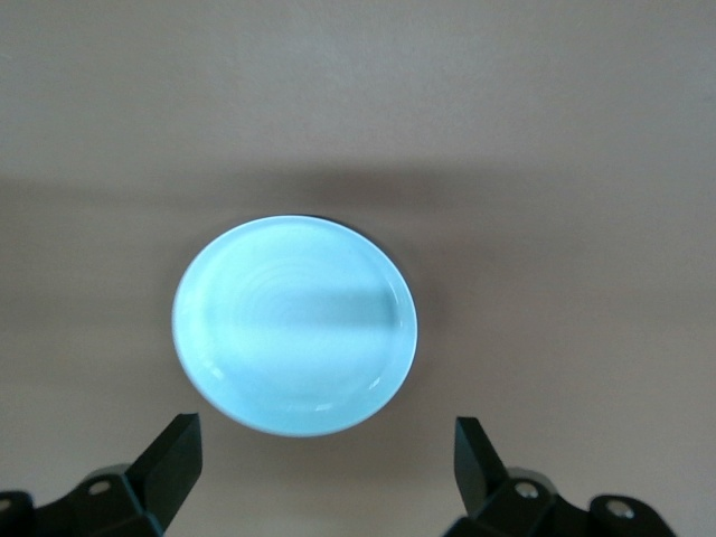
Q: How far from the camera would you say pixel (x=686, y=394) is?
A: 0.367 m
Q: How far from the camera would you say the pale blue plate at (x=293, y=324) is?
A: 0.346 m
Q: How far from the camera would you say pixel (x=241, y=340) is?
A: 0.350 m
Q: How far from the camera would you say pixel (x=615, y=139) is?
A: 0.301 m
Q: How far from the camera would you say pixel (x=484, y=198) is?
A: 0.314 m
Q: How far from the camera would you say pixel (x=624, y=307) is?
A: 0.341 m
